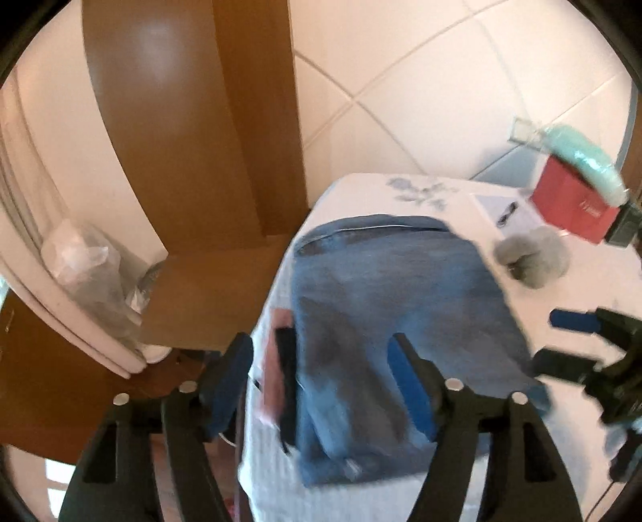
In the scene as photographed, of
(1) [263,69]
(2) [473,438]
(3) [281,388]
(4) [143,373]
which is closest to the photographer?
(2) [473,438]

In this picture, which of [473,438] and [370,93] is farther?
[370,93]

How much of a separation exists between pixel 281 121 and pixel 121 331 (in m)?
1.002

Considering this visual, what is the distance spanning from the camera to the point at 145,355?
914 mm

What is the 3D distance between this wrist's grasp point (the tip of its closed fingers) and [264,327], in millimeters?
138

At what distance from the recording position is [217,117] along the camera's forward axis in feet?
1.198

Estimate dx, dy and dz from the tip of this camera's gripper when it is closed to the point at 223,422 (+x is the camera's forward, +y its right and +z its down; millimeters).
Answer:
(-61, -33, 17)

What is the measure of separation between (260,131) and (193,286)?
0.386m

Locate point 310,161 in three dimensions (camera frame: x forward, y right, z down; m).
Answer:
(0.606, -0.022, -0.294)

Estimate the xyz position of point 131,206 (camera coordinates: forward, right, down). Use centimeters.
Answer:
(56.7, -56.4, -19.9)

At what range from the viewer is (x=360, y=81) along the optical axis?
1.459ft

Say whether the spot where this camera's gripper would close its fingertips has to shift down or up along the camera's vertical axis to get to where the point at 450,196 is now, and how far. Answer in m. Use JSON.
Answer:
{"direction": "up", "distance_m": 0.176}

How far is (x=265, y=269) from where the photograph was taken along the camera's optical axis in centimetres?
56.4

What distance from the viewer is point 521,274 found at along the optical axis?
0.899ft

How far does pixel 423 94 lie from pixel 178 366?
1.371 metres

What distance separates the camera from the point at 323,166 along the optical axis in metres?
0.621

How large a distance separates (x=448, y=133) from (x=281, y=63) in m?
0.467

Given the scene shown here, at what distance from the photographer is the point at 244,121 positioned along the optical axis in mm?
407

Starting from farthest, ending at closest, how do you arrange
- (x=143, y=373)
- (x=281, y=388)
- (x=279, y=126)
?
1. (x=143, y=373)
2. (x=279, y=126)
3. (x=281, y=388)

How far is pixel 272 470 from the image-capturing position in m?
0.165

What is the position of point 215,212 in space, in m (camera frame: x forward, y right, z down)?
(0.523, -0.238, -0.139)

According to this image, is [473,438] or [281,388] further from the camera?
[281,388]

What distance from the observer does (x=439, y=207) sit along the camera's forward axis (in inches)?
14.57

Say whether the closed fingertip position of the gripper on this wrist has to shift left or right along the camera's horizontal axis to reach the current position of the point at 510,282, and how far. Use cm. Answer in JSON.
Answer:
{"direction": "right", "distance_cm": 26.8}

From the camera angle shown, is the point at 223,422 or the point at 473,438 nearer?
the point at 473,438

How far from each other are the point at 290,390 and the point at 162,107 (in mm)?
522

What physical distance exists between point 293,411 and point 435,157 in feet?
2.298
